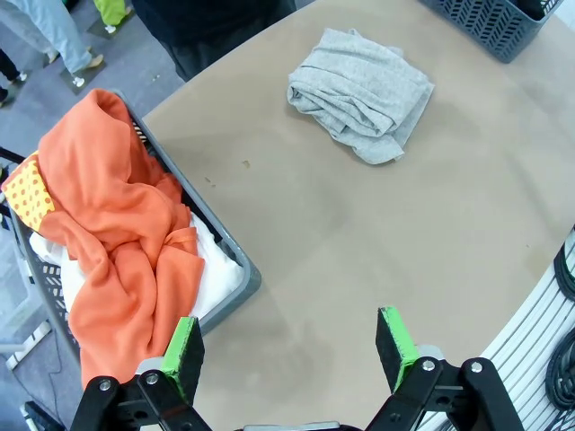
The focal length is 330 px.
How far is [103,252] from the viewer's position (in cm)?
26.8

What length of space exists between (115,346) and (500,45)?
69.1 centimetres

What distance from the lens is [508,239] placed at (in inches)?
14.89

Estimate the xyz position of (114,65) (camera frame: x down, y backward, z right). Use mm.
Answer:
(-947, -1674, -1077)

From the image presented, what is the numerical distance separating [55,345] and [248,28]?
167.3 cm

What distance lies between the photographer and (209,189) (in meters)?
0.436

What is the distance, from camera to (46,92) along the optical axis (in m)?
1.719

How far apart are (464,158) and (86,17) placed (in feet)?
9.181

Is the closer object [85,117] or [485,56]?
[85,117]

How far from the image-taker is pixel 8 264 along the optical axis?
1.357 metres

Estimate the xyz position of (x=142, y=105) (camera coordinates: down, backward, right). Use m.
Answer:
(-0.597, -1.556, -0.776)

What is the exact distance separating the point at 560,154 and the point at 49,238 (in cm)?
72.4

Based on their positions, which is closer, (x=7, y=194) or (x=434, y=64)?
(x=7, y=194)

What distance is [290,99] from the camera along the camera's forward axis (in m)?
0.422

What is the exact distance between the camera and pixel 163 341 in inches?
10.30

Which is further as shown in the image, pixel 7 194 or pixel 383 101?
pixel 383 101

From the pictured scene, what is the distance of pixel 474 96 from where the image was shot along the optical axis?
435 millimetres

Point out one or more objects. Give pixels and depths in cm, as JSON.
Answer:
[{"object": "bright orange garment", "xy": [118, 243], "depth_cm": 28.8}, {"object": "white garment", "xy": [216, 270], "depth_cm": 30.6}]
